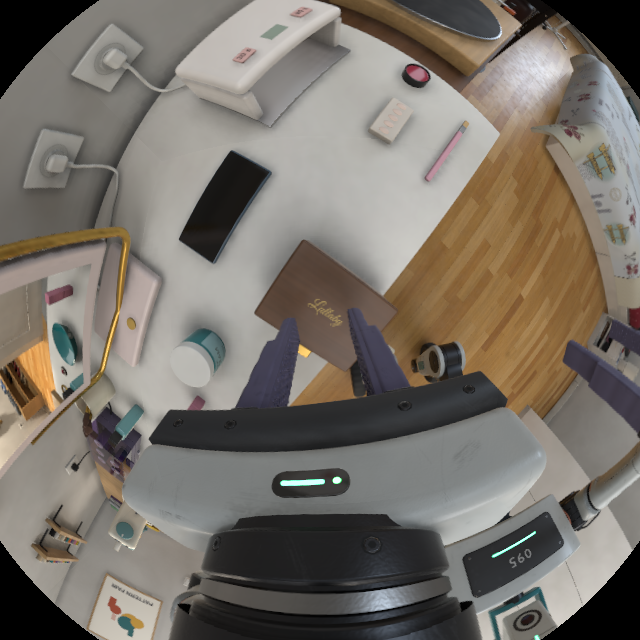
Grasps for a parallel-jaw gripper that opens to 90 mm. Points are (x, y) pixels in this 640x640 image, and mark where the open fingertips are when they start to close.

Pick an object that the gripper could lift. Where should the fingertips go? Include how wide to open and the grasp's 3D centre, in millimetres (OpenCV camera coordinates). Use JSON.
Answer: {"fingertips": [[199, 192], [248, 222]], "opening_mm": 90, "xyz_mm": [-130, -151, 269]}

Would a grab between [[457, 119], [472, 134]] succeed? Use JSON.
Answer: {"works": false, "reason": "off_balance"}

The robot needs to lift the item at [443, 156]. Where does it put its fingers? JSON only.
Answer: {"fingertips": [[439, 141], [455, 155]]}

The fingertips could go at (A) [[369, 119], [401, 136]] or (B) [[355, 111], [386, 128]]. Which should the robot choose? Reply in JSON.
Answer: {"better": "A", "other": "finger_hits_object"}

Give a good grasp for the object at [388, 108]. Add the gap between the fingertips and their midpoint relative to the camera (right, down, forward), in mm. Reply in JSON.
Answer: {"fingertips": [[372, 110], [407, 133]], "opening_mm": 57, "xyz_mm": [93, -263, 222]}

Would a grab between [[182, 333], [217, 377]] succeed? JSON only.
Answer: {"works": true}

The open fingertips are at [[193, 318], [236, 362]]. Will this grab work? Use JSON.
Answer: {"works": false, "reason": "slips"}

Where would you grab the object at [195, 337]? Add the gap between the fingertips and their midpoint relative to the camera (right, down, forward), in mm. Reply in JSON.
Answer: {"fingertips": [[178, 335], [220, 376]], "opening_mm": 88, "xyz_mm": [-180, 54, 314]}

